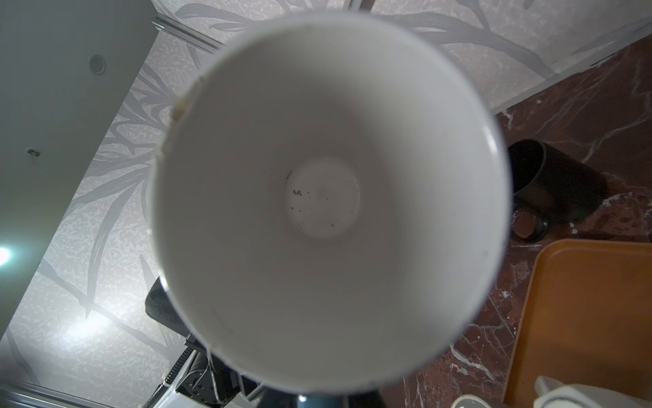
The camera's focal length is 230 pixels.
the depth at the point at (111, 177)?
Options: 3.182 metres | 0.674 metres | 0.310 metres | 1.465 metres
0.674 metres
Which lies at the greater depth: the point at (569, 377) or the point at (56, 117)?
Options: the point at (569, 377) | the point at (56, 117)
the point at (56, 117)
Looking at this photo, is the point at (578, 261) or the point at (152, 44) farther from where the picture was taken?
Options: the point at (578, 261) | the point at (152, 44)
the point at (152, 44)
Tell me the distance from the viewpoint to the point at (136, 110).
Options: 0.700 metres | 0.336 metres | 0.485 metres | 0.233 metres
0.700 metres
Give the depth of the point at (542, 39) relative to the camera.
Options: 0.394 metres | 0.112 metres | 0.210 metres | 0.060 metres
0.394 metres
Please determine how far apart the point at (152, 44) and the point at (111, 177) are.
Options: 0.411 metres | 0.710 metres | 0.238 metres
0.411 metres
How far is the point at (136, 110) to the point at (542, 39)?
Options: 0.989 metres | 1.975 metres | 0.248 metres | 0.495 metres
0.989 metres
